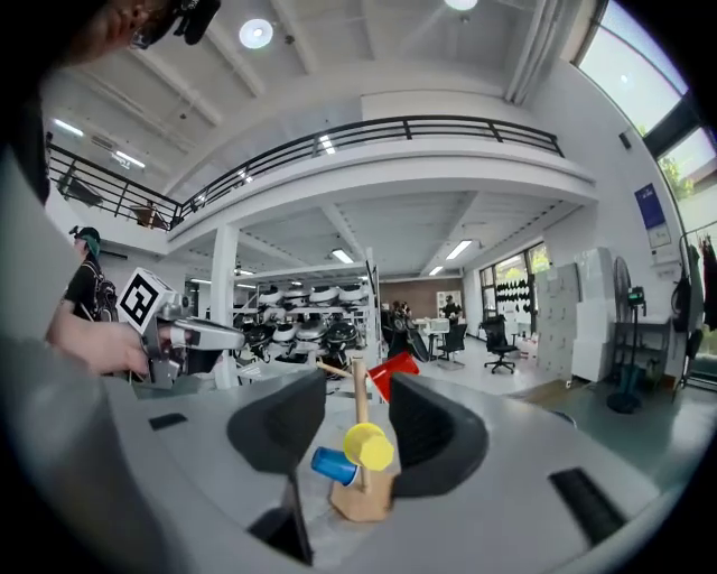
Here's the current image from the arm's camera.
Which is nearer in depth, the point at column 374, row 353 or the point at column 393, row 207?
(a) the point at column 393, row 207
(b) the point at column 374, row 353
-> b
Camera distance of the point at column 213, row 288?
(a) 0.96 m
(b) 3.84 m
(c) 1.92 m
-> c
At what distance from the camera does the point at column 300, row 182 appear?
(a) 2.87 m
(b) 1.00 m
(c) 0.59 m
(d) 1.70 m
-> d
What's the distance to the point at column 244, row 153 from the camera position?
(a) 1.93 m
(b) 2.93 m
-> a
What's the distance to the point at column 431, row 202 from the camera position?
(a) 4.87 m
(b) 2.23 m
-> b
